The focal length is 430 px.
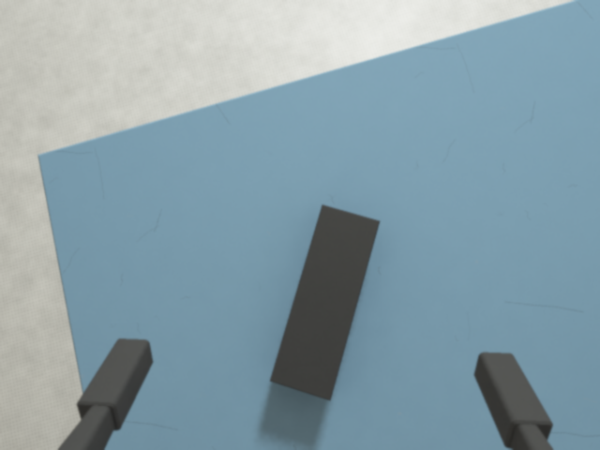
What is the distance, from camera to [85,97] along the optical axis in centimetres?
124.2

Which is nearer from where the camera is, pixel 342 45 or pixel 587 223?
pixel 587 223

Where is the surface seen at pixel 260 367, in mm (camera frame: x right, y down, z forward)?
(-28, 99, 300)

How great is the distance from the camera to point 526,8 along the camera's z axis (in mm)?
1229

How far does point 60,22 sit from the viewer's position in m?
1.285

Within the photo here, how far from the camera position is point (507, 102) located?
1.061ft

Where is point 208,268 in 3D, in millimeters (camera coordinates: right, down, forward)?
(-66, 32, 313)

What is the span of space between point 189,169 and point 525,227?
249 mm

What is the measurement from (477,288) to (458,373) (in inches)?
2.36

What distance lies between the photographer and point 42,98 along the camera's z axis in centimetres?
124.8

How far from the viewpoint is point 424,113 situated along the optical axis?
1.065ft

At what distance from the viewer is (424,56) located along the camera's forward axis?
332mm

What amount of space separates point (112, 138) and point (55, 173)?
5.0cm

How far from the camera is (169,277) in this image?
1.027ft

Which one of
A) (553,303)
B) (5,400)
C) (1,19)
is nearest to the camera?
(553,303)

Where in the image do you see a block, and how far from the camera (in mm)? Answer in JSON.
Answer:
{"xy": [325, 302], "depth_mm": 280}

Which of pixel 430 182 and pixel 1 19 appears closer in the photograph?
pixel 430 182

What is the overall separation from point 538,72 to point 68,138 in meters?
1.236
